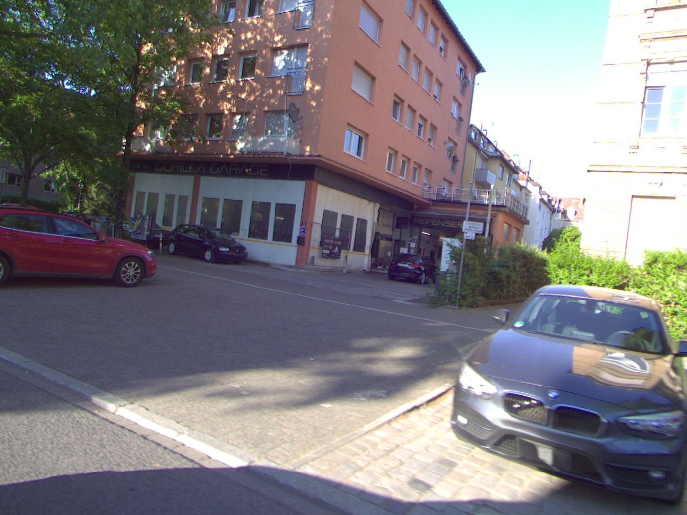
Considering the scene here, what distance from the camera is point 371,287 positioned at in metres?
18.4

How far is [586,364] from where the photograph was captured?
11.9 feet

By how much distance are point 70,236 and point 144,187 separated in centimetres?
1710

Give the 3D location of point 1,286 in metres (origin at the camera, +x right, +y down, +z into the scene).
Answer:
(-6.52, 0.53, 9.83)

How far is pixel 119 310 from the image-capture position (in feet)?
28.9

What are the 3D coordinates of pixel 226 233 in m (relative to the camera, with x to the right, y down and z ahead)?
(-6.27, -1.28, 26.98)

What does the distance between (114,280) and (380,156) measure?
16868mm

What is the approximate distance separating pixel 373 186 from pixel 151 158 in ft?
38.2

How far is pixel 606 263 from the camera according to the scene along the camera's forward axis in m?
11.7

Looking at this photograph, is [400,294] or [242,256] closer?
[400,294]

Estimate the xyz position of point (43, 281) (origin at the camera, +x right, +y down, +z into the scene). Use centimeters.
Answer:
(-643, 51, 1100)

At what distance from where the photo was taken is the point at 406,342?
27.1 ft

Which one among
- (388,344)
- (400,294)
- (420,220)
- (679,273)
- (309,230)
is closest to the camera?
(388,344)

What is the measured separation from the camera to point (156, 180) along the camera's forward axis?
89.3 feet

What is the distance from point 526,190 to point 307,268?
47.6 m

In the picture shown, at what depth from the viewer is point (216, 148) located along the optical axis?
80.1 feet

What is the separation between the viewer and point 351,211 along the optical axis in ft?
80.1

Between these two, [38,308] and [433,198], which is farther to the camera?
[433,198]

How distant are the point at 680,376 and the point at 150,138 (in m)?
26.2

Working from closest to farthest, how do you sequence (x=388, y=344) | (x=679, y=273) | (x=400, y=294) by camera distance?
1. (x=388, y=344)
2. (x=679, y=273)
3. (x=400, y=294)

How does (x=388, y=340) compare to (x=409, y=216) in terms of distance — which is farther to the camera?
(x=409, y=216)

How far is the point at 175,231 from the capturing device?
2633 cm

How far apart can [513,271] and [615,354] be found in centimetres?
1453
